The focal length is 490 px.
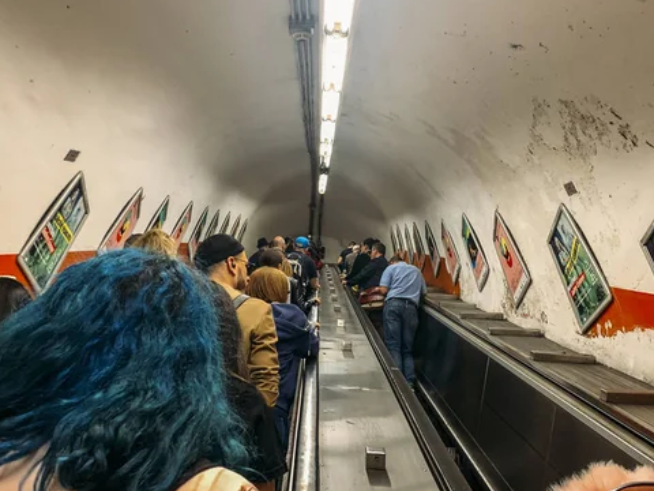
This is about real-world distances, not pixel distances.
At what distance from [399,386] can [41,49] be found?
128 inches

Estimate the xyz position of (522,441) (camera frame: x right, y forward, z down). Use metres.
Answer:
(1.43, 3.56, 1.42)

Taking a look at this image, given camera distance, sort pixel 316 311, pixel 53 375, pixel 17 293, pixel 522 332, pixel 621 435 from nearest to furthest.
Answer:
pixel 53 375 → pixel 17 293 → pixel 621 435 → pixel 522 332 → pixel 316 311

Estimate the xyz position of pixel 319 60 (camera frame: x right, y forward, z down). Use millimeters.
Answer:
(-64, 4402, -1643)

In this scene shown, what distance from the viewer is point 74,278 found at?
2.95 feet

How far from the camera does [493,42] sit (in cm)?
320

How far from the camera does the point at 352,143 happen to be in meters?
7.95

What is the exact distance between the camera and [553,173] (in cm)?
396

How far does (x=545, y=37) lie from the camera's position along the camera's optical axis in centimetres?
286

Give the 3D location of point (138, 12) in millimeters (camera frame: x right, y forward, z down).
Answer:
(-1136, 3007, -1400)

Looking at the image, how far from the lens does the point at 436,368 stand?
6.43 metres

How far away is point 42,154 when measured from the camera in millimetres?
3358

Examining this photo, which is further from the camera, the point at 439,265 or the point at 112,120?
the point at 439,265

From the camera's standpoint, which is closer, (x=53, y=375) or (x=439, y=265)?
(x=53, y=375)

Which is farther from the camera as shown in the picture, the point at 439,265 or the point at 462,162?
the point at 439,265

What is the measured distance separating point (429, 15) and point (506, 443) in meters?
3.23

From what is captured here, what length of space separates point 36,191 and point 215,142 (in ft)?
9.94

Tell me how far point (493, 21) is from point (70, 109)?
278cm

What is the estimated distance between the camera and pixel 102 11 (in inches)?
111

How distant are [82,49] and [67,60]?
109 mm

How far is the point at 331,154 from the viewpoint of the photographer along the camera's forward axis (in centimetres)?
927

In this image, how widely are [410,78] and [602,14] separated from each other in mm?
2111

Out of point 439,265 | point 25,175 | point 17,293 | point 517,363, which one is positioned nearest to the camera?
point 17,293
